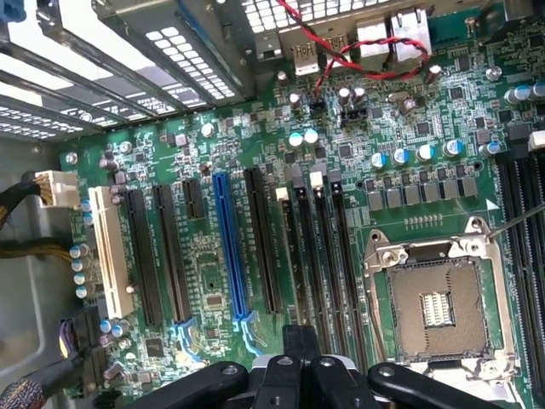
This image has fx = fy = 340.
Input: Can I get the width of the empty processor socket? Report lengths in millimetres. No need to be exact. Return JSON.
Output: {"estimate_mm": 49}
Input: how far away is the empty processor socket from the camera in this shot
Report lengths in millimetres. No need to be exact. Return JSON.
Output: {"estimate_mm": 197}
